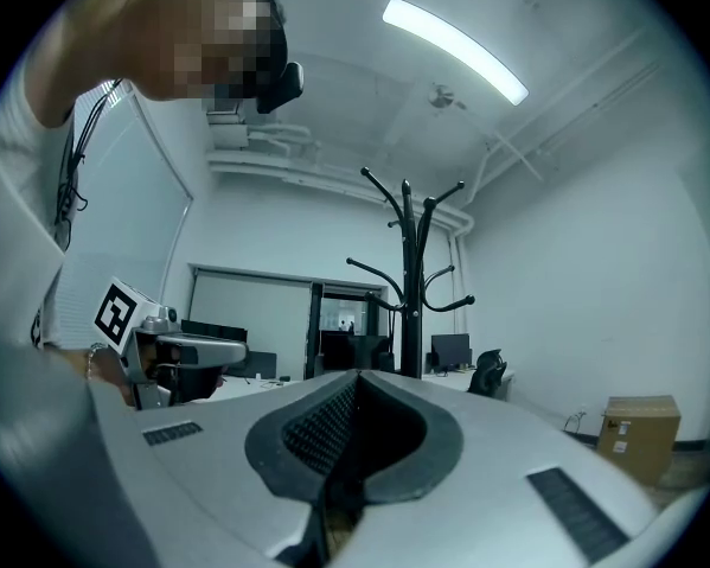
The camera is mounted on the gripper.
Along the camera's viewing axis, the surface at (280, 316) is 192 cm out.
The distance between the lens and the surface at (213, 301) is 170 cm.
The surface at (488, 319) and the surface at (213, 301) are 360 cm apart.
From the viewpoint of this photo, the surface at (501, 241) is 212 cm away.
